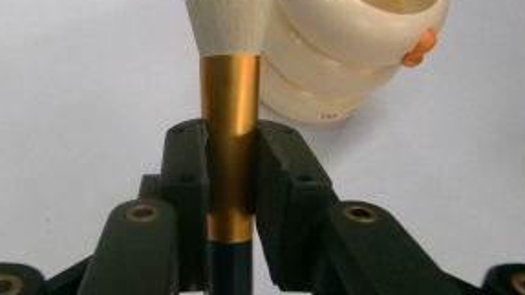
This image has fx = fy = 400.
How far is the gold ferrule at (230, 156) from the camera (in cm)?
10.1
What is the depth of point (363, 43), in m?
0.204
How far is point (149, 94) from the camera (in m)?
0.267
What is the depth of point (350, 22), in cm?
19.8
